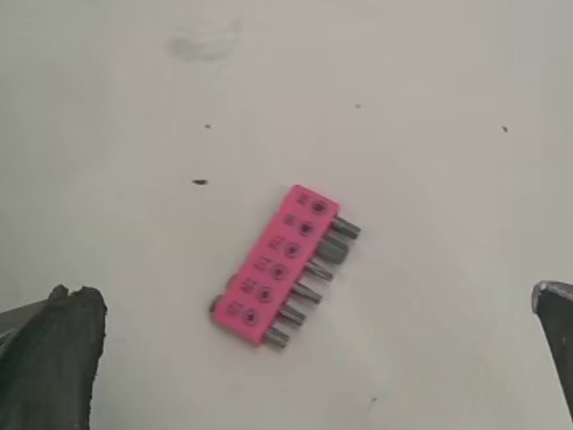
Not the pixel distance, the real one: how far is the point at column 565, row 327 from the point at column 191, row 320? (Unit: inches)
About 4.3 inches.
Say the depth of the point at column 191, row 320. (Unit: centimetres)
17.6 centimetres, roughly.
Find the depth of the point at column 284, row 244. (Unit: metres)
I'd say 0.179 metres.
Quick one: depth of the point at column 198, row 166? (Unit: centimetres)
19.5 centimetres or so.
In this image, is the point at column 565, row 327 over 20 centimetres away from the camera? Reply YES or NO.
NO
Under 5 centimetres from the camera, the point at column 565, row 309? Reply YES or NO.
NO
